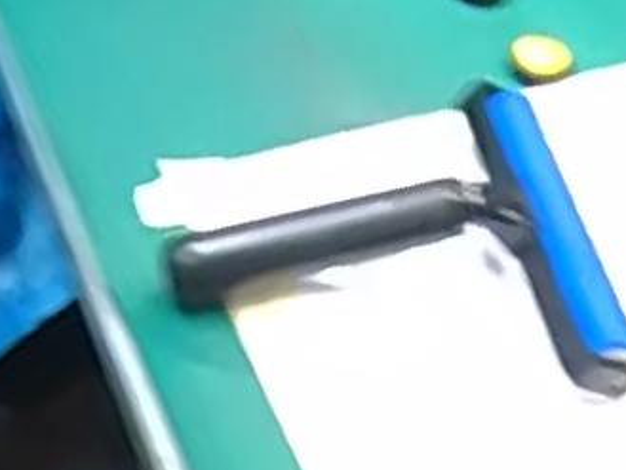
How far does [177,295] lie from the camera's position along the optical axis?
1.762 ft

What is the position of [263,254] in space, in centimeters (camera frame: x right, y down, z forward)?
(-2.0, 0.8, 53.6)

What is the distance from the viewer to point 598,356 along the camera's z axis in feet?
1.67

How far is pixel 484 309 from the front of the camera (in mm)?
570

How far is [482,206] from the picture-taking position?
1.778 ft

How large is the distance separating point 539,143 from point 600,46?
0.335 ft

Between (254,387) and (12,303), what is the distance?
1.157 ft

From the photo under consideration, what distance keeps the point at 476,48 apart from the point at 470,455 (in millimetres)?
227

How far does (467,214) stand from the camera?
21.07 inches

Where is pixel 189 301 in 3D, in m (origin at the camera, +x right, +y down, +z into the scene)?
(-0.050, 0.027, 0.536)

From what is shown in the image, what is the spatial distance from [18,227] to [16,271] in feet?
0.09

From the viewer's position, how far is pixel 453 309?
0.57 metres

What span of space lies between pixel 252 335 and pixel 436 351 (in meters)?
0.08

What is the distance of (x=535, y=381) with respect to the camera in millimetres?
570

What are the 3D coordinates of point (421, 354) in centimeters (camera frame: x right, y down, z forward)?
(4.7, 5.2, 56.6)

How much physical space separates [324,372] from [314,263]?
4.9 centimetres

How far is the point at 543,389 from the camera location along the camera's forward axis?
569 mm

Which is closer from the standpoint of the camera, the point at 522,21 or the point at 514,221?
the point at 514,221

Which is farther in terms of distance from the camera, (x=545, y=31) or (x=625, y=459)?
(x=545, y=31)

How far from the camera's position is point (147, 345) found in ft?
1.76

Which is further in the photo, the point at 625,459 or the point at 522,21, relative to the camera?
the point at 522,21
